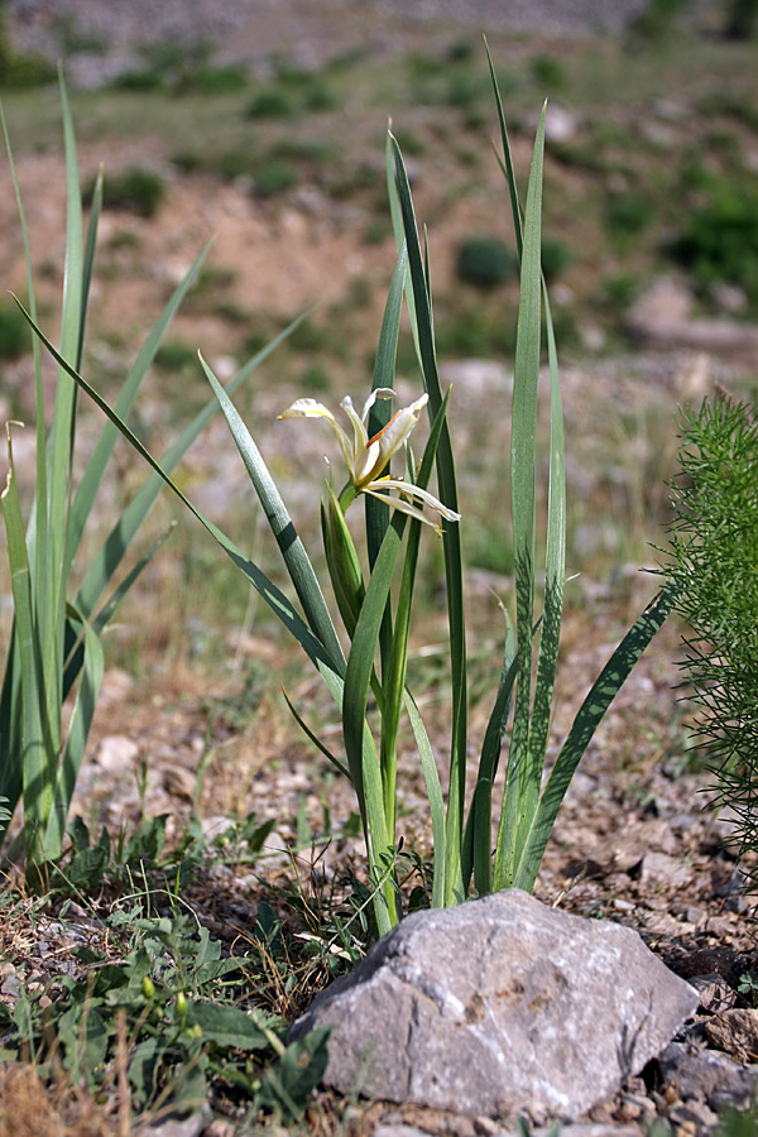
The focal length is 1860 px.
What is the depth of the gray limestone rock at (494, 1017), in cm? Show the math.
Endpoints: (307, 1009), (696, 1009)
Real size ~ 13.4 cm
Size in the image = 696 - 307 = 389 px
Depth = focal length * real size / size in the image = 1860 * 13.4 / 389 = 64.1 cm
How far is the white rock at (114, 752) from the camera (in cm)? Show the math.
Endpoints: (95, 753), (138, 753)
Real size ~ 2.5 cm
Size in the image = 138 - 95 = 43 px
Depth = focal length * real size / size in the image = 1860 * 2.5 / 43 = 108.1 cm
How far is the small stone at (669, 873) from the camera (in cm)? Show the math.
Endpoints: (639, 871), (691, 871)
Real size ~ 2.4 cm
Size in the image = 691 - 639 = 52 px
Depth = focal length * real size / size in the image = 1860 * 2.4 / 52 = 85.8 cm
